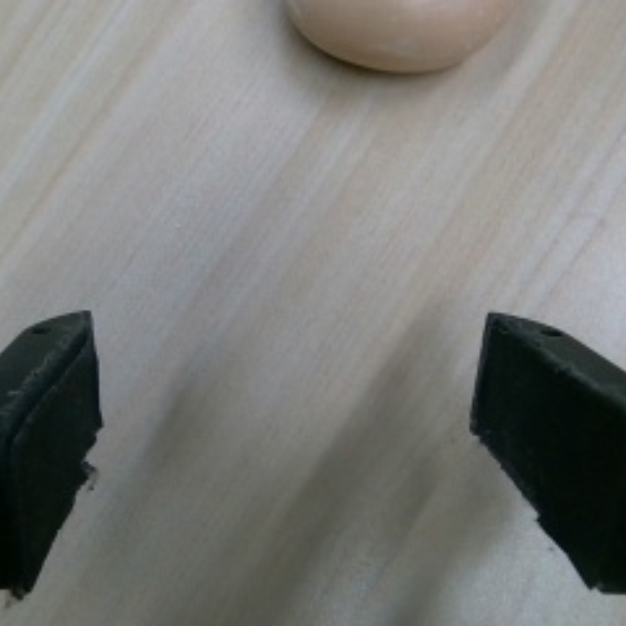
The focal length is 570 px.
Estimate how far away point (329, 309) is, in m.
0.127
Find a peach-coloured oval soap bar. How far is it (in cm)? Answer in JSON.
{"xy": [392, 35], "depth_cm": 11.6}
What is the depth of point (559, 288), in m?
0.122
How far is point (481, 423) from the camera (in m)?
0.109
